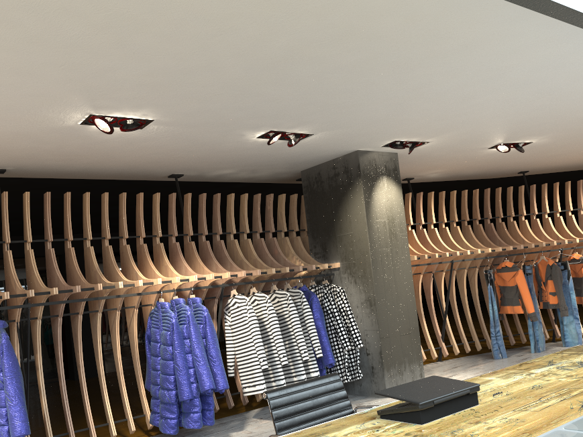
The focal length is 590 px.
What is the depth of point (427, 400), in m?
2.409
